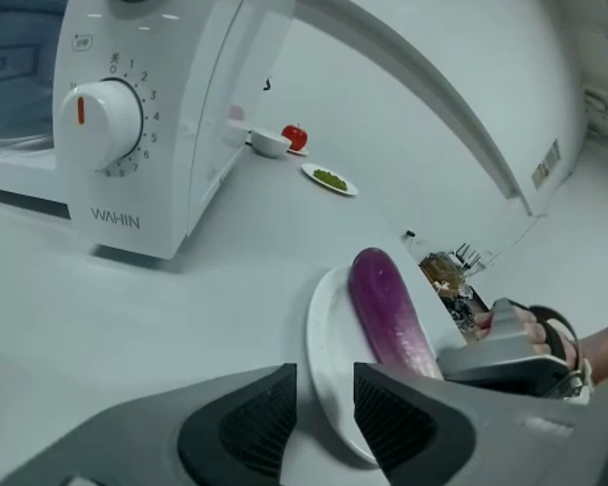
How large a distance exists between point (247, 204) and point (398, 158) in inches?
53.71

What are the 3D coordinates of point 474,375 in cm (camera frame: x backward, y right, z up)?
(-9.6, 12.5, -9.6)

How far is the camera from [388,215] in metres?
1.576

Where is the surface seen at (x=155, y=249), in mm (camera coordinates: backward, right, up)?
(-120, -98, -2)

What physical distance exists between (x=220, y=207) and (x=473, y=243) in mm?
2801

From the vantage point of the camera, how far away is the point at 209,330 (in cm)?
11.8

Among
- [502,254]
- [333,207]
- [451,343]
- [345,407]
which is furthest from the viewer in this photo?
[502,254]

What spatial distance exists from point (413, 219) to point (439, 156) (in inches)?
22.77

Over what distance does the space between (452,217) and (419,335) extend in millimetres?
2106

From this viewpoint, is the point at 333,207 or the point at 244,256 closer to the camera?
the point at 244,256

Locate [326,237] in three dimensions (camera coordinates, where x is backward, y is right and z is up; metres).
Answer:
(-0.267, 0.030, 0.007)

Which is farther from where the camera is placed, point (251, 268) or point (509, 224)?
point (509, 224)

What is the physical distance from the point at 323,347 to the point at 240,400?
0.237 ft

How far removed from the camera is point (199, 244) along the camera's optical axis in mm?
173

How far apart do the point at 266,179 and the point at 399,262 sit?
26.7cm

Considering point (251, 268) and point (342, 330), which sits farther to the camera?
point (251, 268)

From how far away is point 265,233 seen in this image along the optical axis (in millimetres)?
222

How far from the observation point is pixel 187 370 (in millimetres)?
94

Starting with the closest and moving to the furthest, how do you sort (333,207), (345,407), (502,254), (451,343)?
1. (345,407)
2. (451,343)
3. (333,207)
4. (502,254)

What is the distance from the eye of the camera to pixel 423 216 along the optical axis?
1632 mm

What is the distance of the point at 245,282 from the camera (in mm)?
160

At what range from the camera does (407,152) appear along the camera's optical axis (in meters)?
1.254

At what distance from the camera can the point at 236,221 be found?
21.9 centimetres
